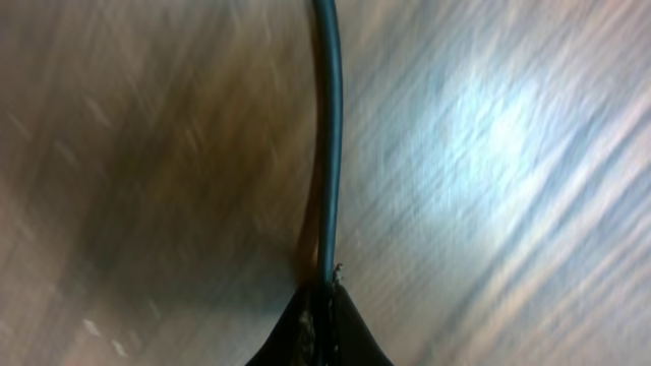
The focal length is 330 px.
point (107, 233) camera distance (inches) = 3
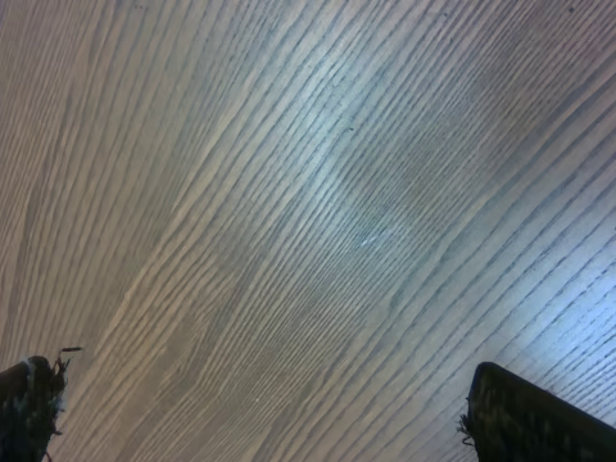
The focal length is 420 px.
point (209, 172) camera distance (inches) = 12
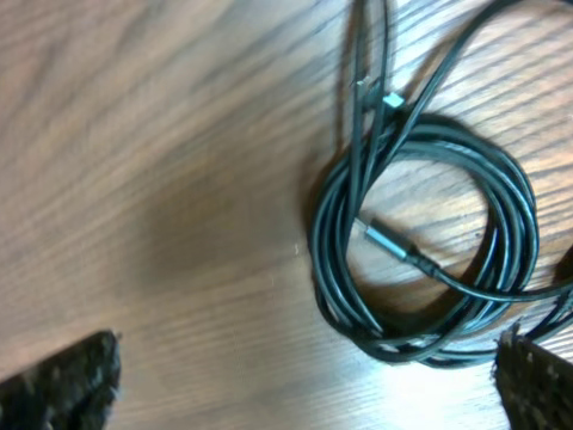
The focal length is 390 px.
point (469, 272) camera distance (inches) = 7
